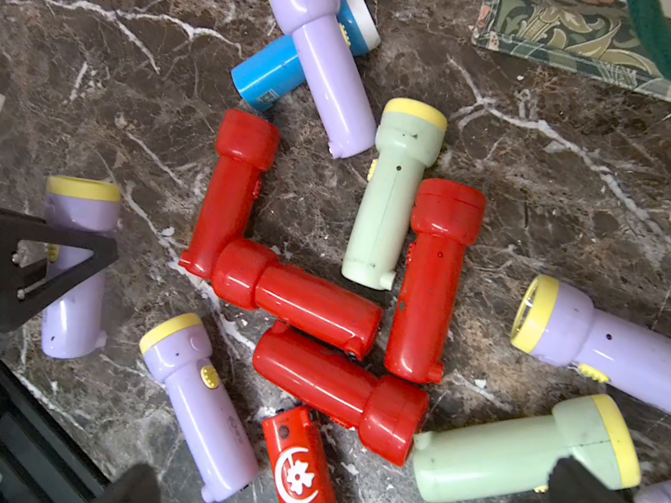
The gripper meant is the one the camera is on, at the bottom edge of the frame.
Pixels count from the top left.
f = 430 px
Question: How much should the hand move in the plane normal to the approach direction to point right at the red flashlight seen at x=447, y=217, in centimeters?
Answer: The gripper should go 5.7 cm to the right and 2.2 cm down.

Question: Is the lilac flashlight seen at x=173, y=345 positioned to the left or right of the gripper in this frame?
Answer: Left, I think.

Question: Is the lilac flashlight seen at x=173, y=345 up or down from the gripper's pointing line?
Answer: It's down.

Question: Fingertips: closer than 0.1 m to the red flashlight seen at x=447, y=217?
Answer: no

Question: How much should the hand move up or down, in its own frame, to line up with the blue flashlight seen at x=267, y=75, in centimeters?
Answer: The gripper should go 4.5 cm up.

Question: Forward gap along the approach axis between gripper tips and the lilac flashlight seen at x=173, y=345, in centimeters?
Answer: It's 17.8 cm.

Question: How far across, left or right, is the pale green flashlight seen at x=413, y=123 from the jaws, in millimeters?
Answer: Looks like 37 mm to the right.

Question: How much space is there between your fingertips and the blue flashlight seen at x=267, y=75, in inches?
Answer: Roughly 11.8 in.

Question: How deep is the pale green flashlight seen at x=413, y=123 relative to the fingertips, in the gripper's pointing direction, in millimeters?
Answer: About 224 mm.

